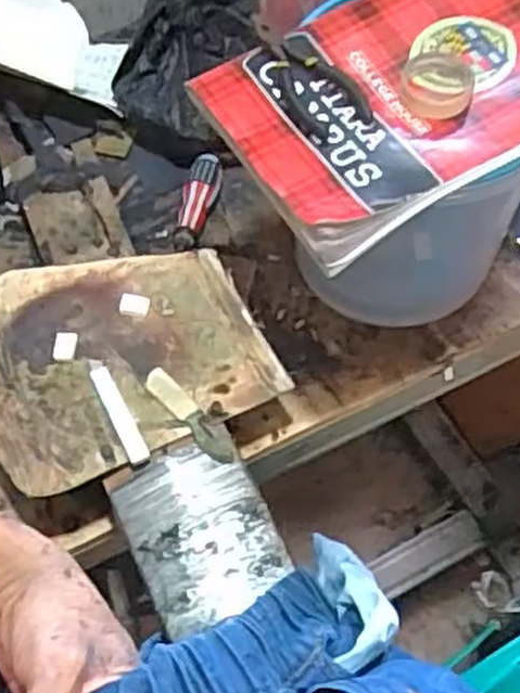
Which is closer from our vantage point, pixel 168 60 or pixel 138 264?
pixel 138 264

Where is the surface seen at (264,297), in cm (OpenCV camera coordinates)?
(0.4, -4.2, 73.5)

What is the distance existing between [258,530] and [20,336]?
0.23 m

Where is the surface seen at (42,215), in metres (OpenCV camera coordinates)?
(-0.188, -0.113, 0.728)

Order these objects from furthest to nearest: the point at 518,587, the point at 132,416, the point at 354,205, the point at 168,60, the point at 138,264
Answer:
the point at 518,587, the point at 168,60, the point at 138,264, the point at 132,416, the point at 354,205

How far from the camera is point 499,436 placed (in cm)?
148.6

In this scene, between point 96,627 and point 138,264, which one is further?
point 138,264

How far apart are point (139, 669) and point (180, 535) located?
0.638 ft

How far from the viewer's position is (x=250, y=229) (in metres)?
0.77

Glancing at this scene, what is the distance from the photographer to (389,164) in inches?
21.13

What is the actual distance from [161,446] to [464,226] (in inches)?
12.59

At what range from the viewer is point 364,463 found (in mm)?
1480

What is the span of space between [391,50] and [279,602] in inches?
14.38

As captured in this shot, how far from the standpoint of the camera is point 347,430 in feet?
2.35

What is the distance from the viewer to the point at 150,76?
787mm

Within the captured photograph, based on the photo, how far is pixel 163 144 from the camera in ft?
2.66

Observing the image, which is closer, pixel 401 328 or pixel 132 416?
pixel 132 416

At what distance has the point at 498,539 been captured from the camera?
1405 millimetres

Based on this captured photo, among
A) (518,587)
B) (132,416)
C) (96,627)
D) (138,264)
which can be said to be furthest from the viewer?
(518,587)

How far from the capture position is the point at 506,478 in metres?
1.53

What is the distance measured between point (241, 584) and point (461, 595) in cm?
94.7

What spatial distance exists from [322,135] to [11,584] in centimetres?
33.6

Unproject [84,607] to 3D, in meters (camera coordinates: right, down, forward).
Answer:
(-0.081, 0.120, 0.378)
